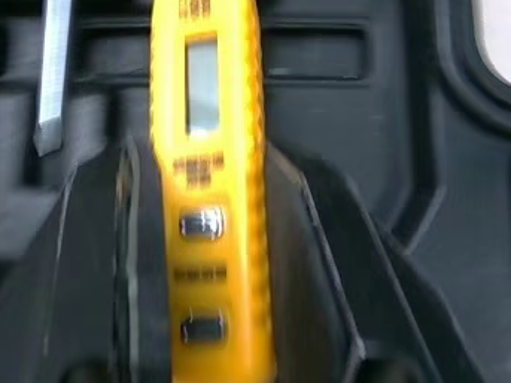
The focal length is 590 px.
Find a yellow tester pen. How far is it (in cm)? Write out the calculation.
Position in the image: (209, 76)
Opposite edges: (151, 93), (261, 88)
Apparent size = sqrt((261 - 151)^2 + (93 - 88)^2) = 110 px
Actual size ≈ 1.8 cm
Depth = focal length * actual size / apparent size = 590 * 1.8 / 110 = 9.7 cm
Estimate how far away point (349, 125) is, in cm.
12.7
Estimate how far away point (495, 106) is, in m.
0.12
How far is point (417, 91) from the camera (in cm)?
12.6
